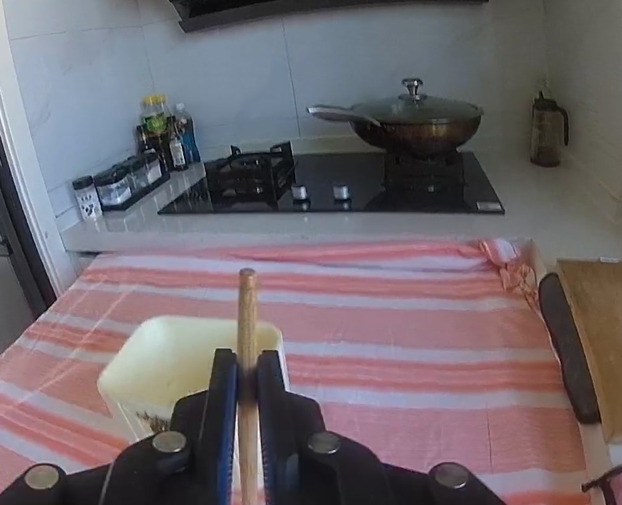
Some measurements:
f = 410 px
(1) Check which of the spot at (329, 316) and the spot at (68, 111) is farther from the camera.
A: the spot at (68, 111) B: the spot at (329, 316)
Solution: A
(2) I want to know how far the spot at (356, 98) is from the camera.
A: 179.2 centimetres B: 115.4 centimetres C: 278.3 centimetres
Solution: B
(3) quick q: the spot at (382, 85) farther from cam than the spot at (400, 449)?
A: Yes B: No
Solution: A
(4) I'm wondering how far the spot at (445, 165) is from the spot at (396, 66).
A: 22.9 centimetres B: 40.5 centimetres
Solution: B
